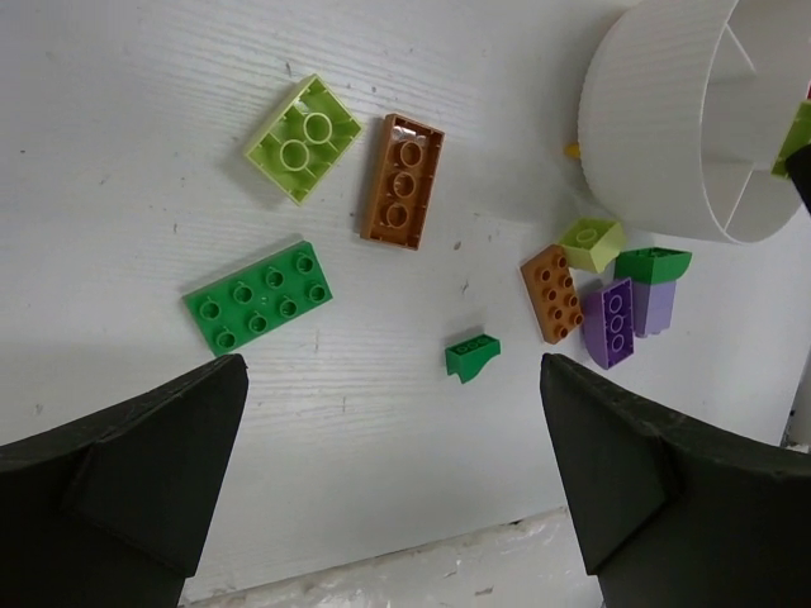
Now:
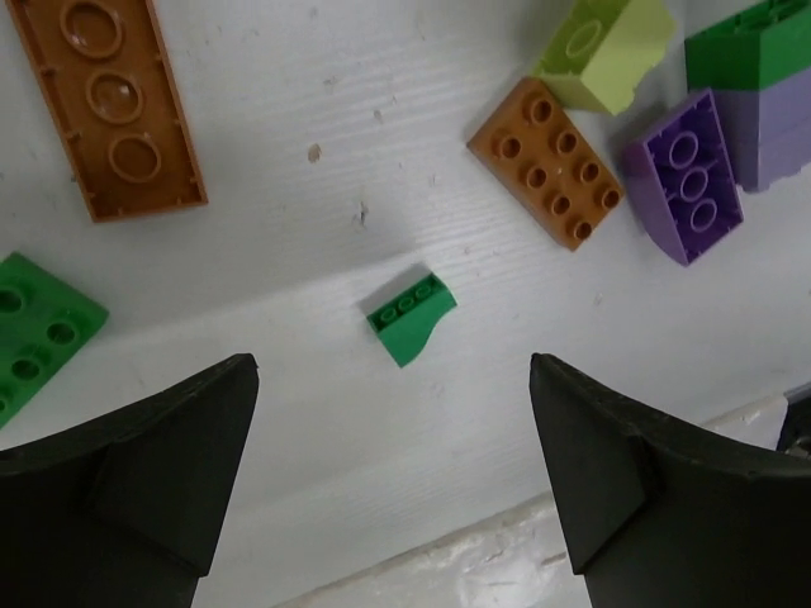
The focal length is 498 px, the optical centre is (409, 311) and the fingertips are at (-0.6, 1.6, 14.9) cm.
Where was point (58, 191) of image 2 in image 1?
[341, 218]
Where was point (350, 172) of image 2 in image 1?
[468, 262]
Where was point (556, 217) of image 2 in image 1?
[554, 320]
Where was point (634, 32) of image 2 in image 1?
[612, 239]
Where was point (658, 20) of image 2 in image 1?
[619, 238]
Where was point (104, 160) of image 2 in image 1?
[384, 211]
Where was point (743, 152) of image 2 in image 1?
[639, 314]
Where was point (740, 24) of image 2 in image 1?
[640, 254]
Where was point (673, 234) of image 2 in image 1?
[604, 349]
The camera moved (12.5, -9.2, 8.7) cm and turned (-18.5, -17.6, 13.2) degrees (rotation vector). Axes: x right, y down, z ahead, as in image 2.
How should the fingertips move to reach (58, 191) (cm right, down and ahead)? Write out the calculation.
Match in image 1: (341, 218)
Lens distortion: small
Without the rotation = (341, 218) rotated by (18.5, 17.6, -13.2) degrees = (454, 37)
Shift in x = 454 - 58 = 396 px
Pixels from centre = 454 - 409 = 45 px
Depth = (focal length · move right - pixels from centre · move ahead) / shift = (498 · 12.5 - 45 · 8.7) / 396 = (6225 - 391.5) / 396 = 5833.5 / 396 = 14.7 cm
Right of the camera ≈ -10.5 cm
Down from the camera ≈ -3.6 cm
From the fingertips = (right, down, depth) - fingertips = (-10.5, -3.6, 14.7) - (-0.6, 1.6, 14.9) = (-9.9, -5.2, -0.2) cm
Would the fingertips close on that exact spot? no
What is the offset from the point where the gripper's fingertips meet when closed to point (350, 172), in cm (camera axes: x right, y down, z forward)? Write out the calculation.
Match in image 1: (468, 262)
Lens distortion: small
Without the rotation = (468, 262) rotated by (18.5, 17.6, -13.2) degrees = (612, 40)
Shift in x = 612 - 350 = 262 px
Pixels from centre = 612 - 409 = 203 px
Depth = (focal length · move right - pixels from centre · move ahead) / shift = (498 · 12.5 - 203 · 8.7) / 262 = (6225 - 1766.1) / 262 = 4458.9 / 262 = 17.0 cm
Right of the camera = (x - centre x) · depth / focal length = (350 - 409) · 17.0 / 498 = -2.0 cm
Down from the camera = (y - centre y) · depth / focal length = (172 - 311) · 17.0 / 498 = -4.7 cm
From the fingertips = (right, down, depth) - fingertips = (-2.0, -4.7, 17.0) - (-0.6, 1.6, 14.9) = (-1.4, -6.3, 2.1) cm
Would the fingertips close on that exact spot? no
